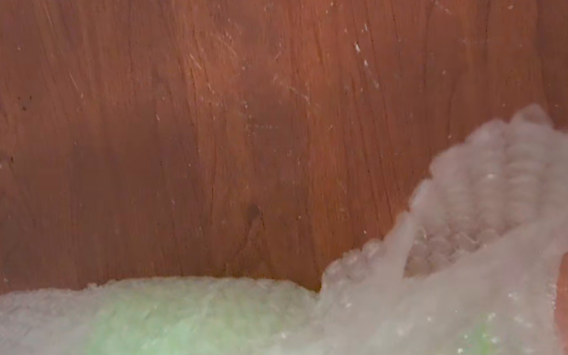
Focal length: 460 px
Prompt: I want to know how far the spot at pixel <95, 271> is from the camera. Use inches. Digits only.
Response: 11.1

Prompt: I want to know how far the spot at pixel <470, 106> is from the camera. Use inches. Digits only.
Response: 8.2

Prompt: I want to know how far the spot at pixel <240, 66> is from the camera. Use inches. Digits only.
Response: 9.9

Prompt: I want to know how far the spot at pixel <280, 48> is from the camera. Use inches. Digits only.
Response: 9.6

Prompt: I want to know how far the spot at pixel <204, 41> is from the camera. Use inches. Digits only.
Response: 10.3

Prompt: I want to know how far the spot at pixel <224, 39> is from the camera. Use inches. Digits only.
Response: 10.1

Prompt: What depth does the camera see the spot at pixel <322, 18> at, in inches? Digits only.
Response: 9.3

